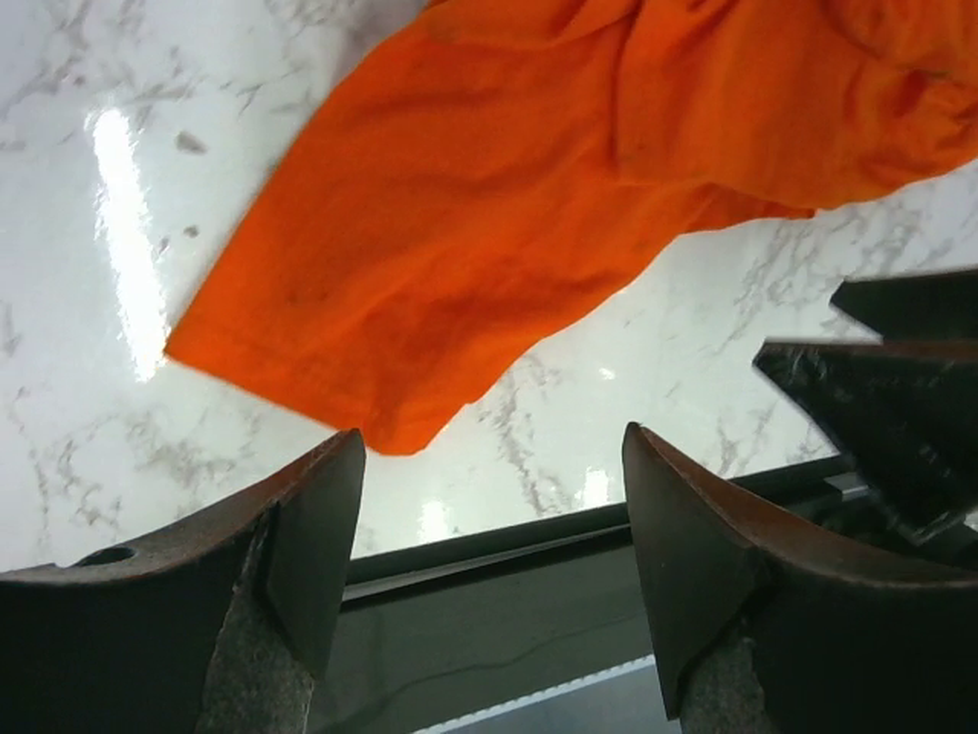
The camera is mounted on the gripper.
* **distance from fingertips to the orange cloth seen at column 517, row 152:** 6.0 inches
